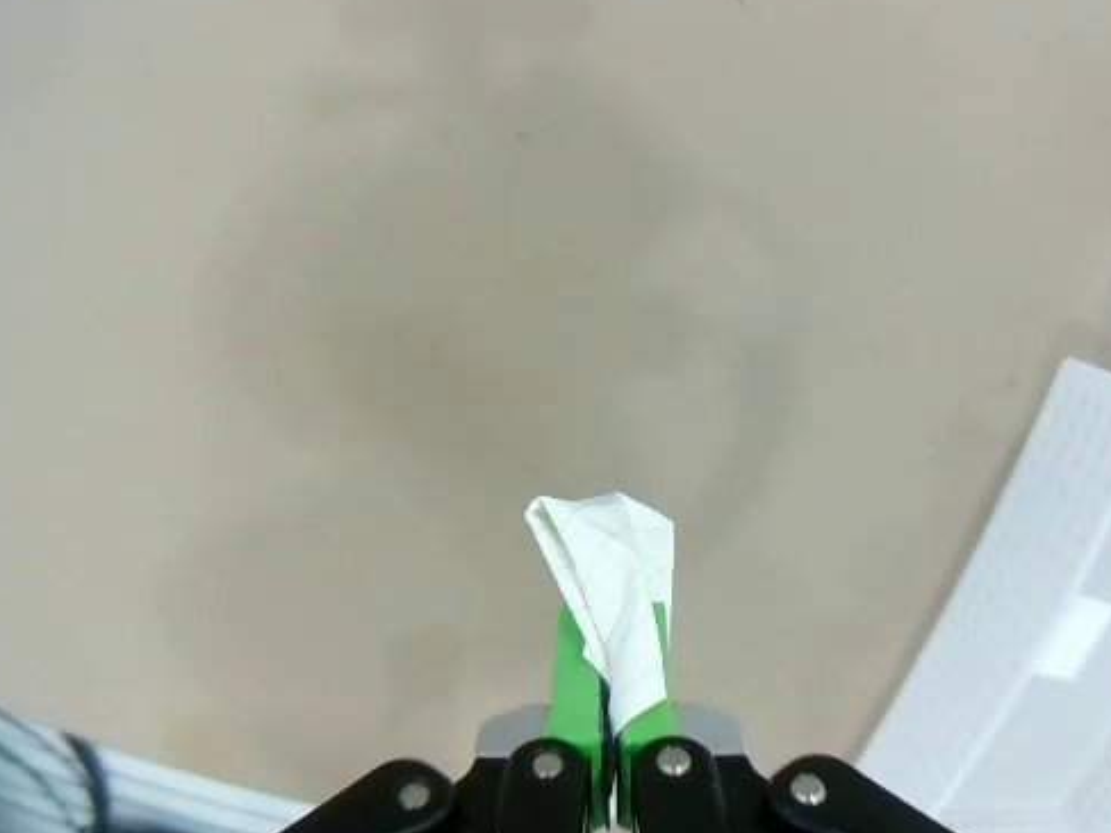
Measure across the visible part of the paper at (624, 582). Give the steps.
Actual size: about 3.3 cm
Edges: (590, 499), (666, 684)
Size in pixels = sqrt((666 - 590)^2 + (684 - 499)^2) = 200 px
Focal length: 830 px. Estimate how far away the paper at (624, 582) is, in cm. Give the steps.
Depth = focal length * actual size / size in pixels = 830 * 3.3 / 200 = 13.7 cm
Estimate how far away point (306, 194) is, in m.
0.260
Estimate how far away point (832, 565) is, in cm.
35.0
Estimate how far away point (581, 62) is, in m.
0.259
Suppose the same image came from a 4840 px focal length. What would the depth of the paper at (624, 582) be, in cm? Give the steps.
Depth = focal length * actual size / size in pixels = 4840 * 3.3 / 200 = 79.9 cm
